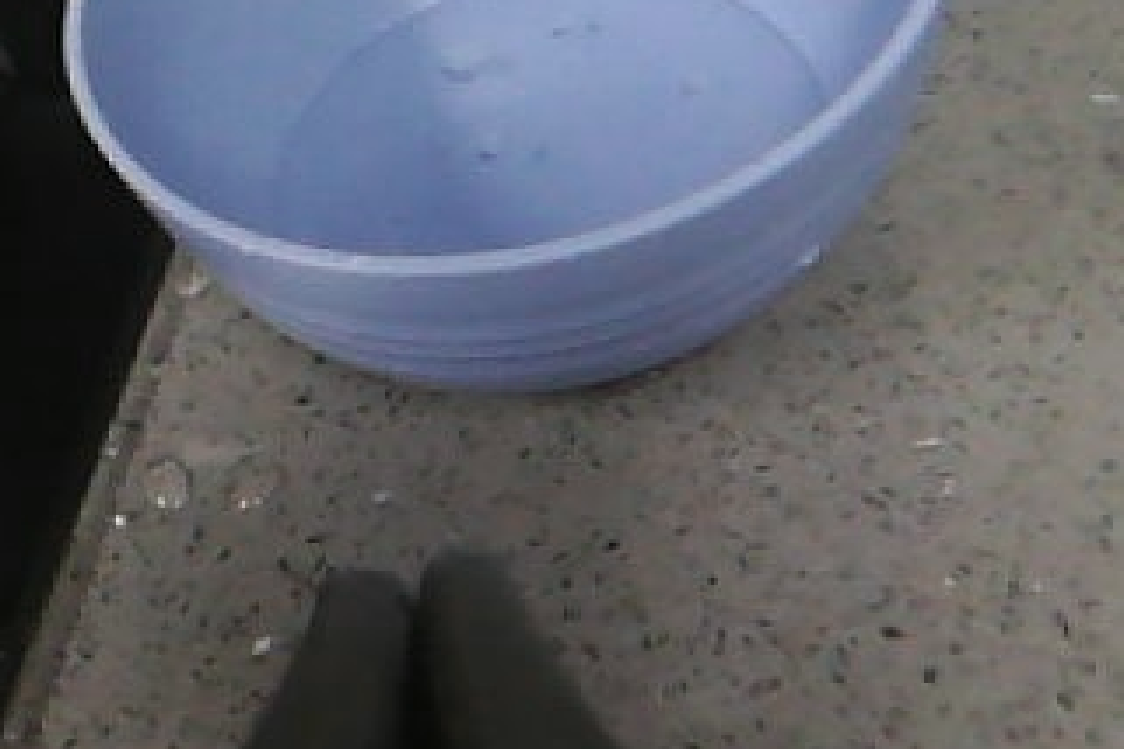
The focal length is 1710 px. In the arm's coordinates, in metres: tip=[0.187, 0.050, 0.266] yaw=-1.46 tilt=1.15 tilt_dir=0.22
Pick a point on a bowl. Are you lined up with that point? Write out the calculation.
Bowl: at (519, 36)
Going straight down, the gripper lands: below the picture
Offset right in the picture ~ -0.007 m
Offset up in the picture ~ 0.220 m
Picture right, in the arm's axes = (cos(yaw), sin(yaw)) = (cos(-1.46), sin(-1.46)) = (0.111, -0.994)
Picture up, in the arm's axes = (-sin(yaw), cos(yaw)) = (0.994, 0.111)
Move = offset right * picture right + offset up * picture up = -0.007 * (0.111, -0.994) + 0.220 * (0.994, 0.111) = (0.218, 0.031) m
Goal = tip + move = (0.187, 0.050) + (0.218, 0.031) = (0.405, 0.081) m
Distance to move = sqrt(0.218**2 + 0.031**2) = 0.220 m
Lined up (within 0.02 m)? 0.220 >= 0.02, so no
